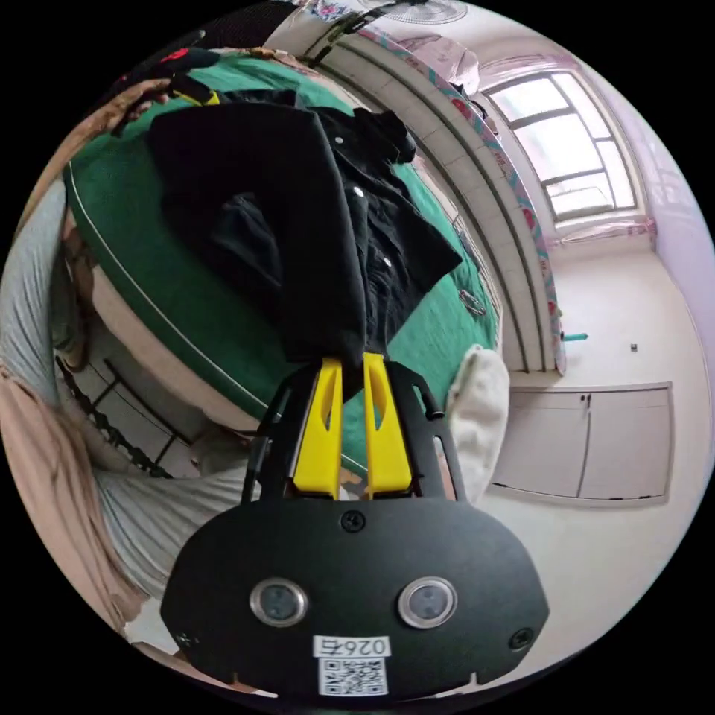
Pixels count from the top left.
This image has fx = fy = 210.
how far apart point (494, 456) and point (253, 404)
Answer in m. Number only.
0.581
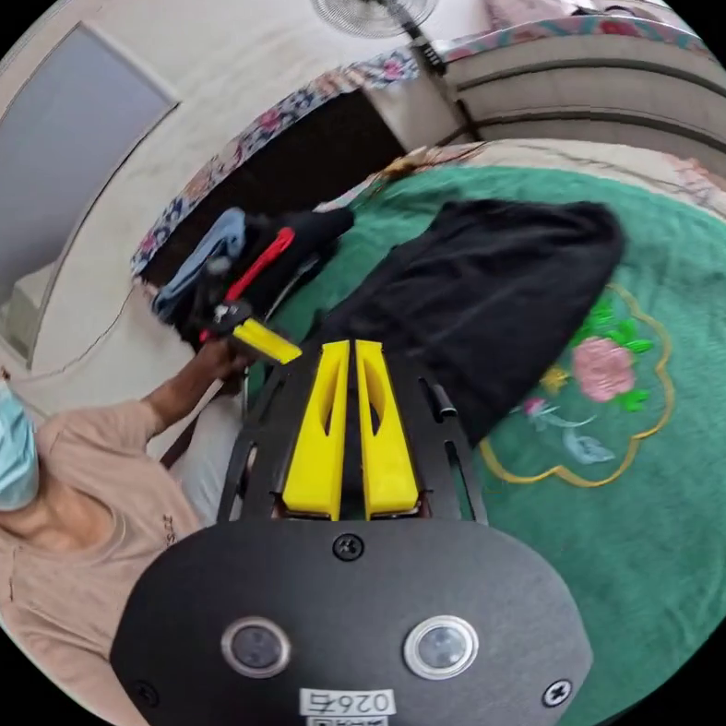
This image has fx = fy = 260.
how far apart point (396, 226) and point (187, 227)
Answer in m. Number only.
0.826
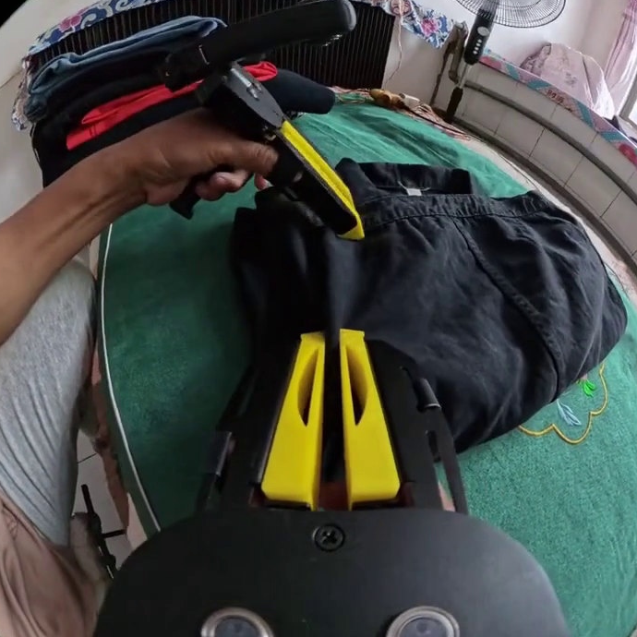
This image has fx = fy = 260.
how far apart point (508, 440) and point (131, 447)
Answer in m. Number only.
0.363
